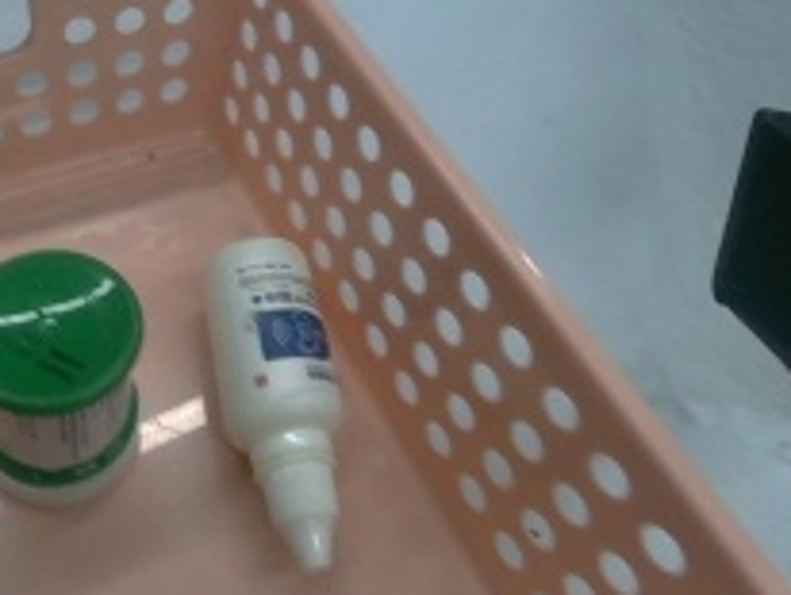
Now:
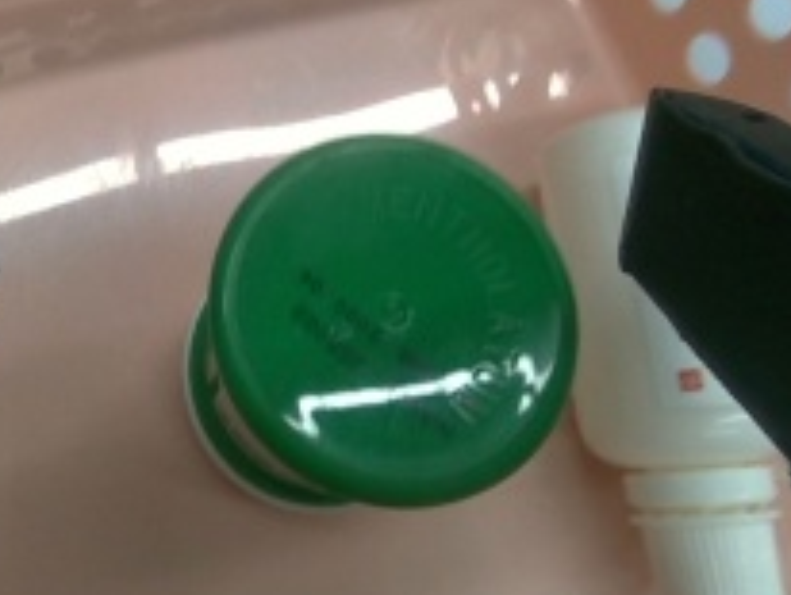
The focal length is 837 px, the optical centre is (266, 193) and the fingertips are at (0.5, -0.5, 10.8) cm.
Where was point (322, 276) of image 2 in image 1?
[12, 319]
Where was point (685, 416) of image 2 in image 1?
[262, 401]
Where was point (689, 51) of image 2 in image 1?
[290, 214]
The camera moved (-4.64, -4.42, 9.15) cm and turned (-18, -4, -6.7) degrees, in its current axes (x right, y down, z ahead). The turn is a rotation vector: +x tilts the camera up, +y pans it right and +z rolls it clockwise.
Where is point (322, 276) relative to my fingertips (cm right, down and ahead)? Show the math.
Same point in image 1: (12, 319)
Lens distortion: small
Without the rotation = (12, 319) rotated by (18, 4, 6.7) degrees = (76, 27)
Parallax in y = 27 - 276 = -249 px
Pixels from centre = 27 - 193 = -166 px
Depth = (focal length * move down - pixels from centre * move ahead) / parallax = (837 * (-4.42) - (-166) * 9.15) / (-249) = (-3699.54 - (-1518.9)) / (-249) = -2180.64 / (-249) = 8.8 cm
Right of the camera = (x - centre x) * depth / focal length = (322 - 266) * 8.8 / 837 = 0.6 cm
Down from the camera = (y - centre y) * depth / focal length = (276 - 193) * 8.8 / 837 = 0.9 cm
Offset = (right, down, depth) - fingertips = (0.6, 0.9, 8.8) - (0.5, -0.5, 10.8) = (0.1, 1.4, -2.0) cm
Would closing now pinch that exact spot? yes
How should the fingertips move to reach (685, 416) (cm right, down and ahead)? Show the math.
Same point in image 1: (262, 401)
Lens distortion: small
Without the rotation = (262, 401) rotated by (18, 4, 6.7) degrees = (312, 136)
Parallax in x = 312 - 685 = -373 px
Pixels from centre = 312 - 266 = 46 px
Depth = (focal length * move right - pixels from centre * move ahead) / parallax = (837 * (-4.64) - 46 * 9.15) / (-373) = (-3883.68 - 420.9) / (-373) = -4304.58 / (-373) = 11.5 cm
Right of the camera = (x - centre x) * depth / focal length = (685 - 266) * 11.5 / 837 = 5.8 cm
Down from the camera = (y - centre y) * depth / focal length = (416 - 193) * 11.5 / 837 = 3.1 cm
Offset = (right, down, depth) - fingertips = (5.8, 3.1, 11.5) - (0.5, -0.5, 10.8) = (5.3, 3.6, 0.7) cm
Would closing now pinch that exact spot? no
